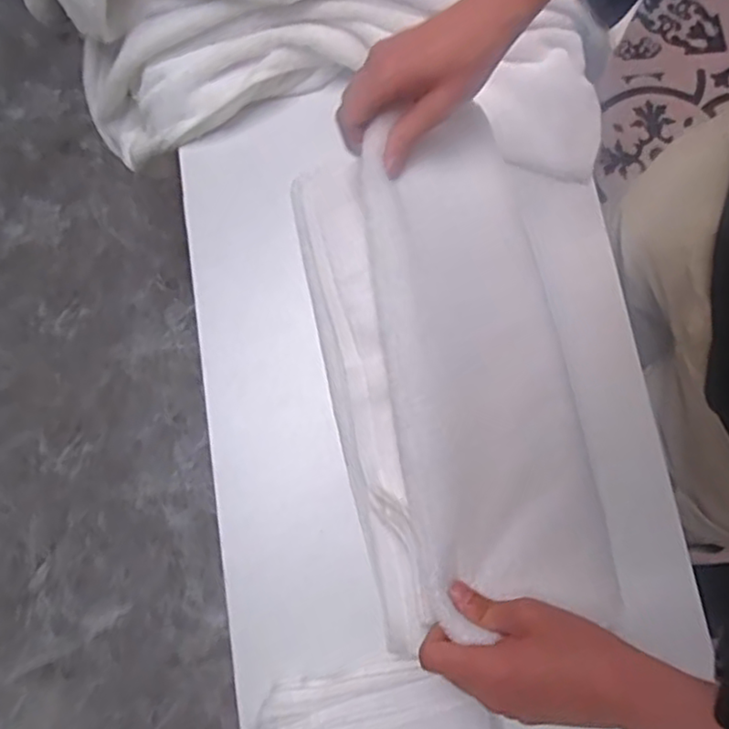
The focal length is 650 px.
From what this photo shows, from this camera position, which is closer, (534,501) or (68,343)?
(534,501)

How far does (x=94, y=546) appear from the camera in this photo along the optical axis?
1.297 meters

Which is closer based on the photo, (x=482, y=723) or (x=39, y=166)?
(x=482, y=723)

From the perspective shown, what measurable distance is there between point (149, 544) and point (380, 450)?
957mm

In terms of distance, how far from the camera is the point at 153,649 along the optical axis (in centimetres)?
124.4

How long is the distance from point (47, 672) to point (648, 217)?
130.8cm

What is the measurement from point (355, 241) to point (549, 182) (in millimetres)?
217

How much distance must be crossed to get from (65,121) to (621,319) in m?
1.376

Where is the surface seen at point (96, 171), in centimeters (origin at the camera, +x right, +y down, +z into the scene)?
(-61.0, -44.0, 147.9)

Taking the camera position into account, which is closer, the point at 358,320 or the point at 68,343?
the point at 358,320

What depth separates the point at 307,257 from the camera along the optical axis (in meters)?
0.584

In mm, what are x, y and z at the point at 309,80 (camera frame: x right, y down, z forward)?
(-56, -285, 654)

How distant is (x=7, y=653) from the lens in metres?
1.252

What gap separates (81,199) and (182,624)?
94.1 centimetres

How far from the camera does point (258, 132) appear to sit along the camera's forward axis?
65.7 cm

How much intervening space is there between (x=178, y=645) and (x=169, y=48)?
1061 mm

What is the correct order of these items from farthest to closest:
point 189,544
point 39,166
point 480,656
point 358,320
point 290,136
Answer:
point 39,166 > point 189,544 > point 290,136 > point 358,320 > point 480,656

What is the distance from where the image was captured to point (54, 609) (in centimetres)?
127.1

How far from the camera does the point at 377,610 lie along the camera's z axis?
0.554 meters

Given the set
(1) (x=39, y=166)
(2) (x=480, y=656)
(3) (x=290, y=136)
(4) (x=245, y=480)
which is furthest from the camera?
(1) (x=39, y=166)

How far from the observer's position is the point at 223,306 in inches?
24.48

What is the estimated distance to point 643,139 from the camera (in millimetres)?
1477

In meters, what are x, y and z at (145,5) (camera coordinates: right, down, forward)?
(-0.207, -0.340, 0.614)
